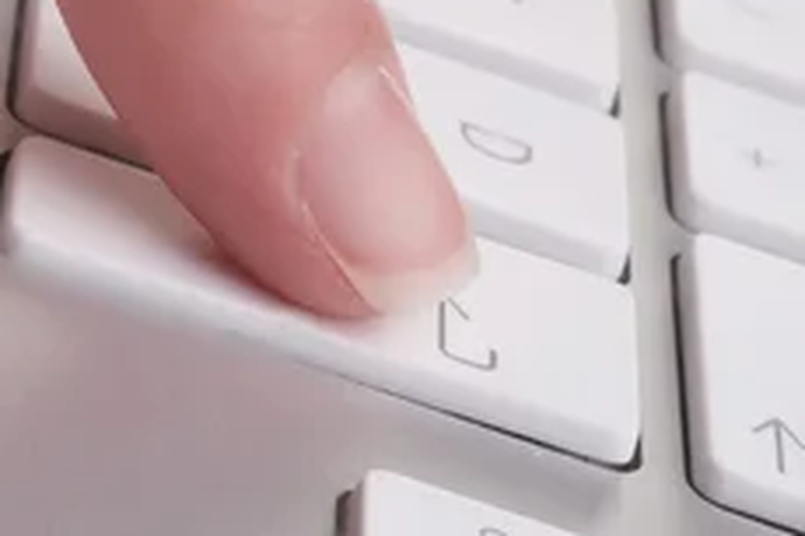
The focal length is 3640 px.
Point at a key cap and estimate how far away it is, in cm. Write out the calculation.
Position in the image: (390, 355)
Opposite edges: (5, 208), (635, 397)
Apparent span = sqrt((635 - 5)^2 + (397 - 208)^2) = 658 px
True span ≈ 3.4 cm
Depth = focal length * true span / apparent span = 3640 * 3.4 / 658 = 18.8 cm
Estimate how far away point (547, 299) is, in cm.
19.5
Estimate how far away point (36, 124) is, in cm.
19.4
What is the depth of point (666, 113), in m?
0.214
